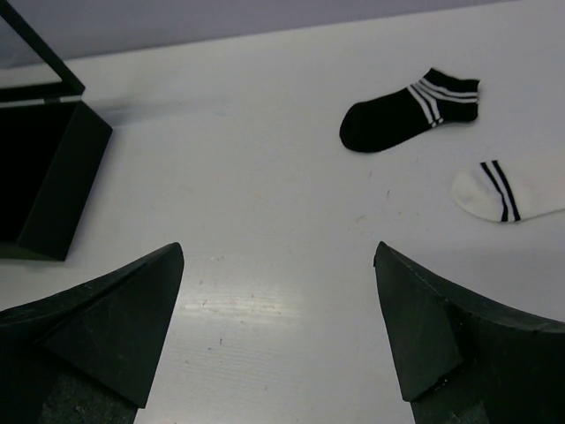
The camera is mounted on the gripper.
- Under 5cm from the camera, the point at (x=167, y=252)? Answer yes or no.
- No.
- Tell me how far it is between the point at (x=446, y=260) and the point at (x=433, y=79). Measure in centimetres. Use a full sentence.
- The real-world distance between the point at (x=446, y=260) and the point at (x=433, y=79) is approximately 26.0cm.
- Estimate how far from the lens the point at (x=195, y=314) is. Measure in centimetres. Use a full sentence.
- Along the camera's viewing axis, the point at (x=195, y=314) is 43.0cm out.
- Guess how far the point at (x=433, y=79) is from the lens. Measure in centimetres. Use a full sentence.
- The point at (x=433, y=79) is at a depth of 48.5cm.
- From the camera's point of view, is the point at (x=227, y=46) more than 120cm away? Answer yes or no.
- No.
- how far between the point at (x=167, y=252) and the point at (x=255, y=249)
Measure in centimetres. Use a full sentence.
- In the real scene, the point at (x=167, y=252) and the point at (x=255, y=249) are separated by 31.7cm, point to point.
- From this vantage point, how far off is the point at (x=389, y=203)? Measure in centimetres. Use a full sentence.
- From where the picture was taken, the point at (x=389, y=203) is about 43.2cm away.
